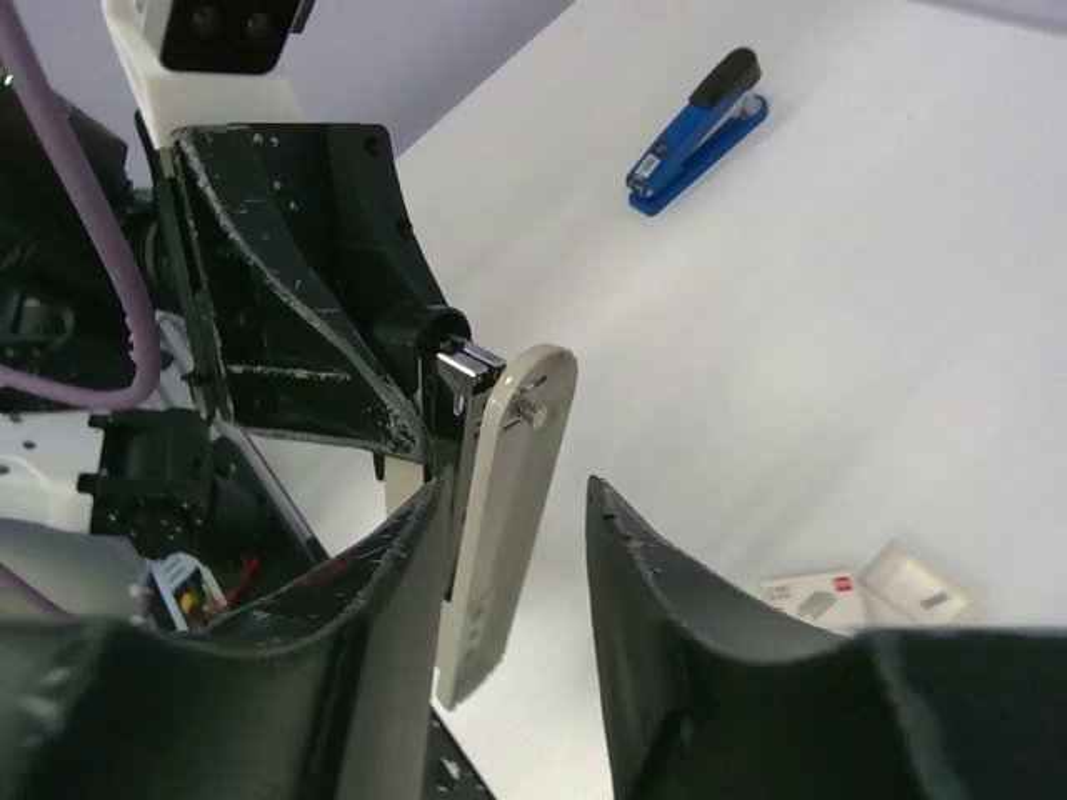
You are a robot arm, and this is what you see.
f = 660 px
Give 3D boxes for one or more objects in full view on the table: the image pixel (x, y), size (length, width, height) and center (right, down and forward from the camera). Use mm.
1. blue stapler: [722, 110], [146, 29, 60], [137, -220, 549] mm

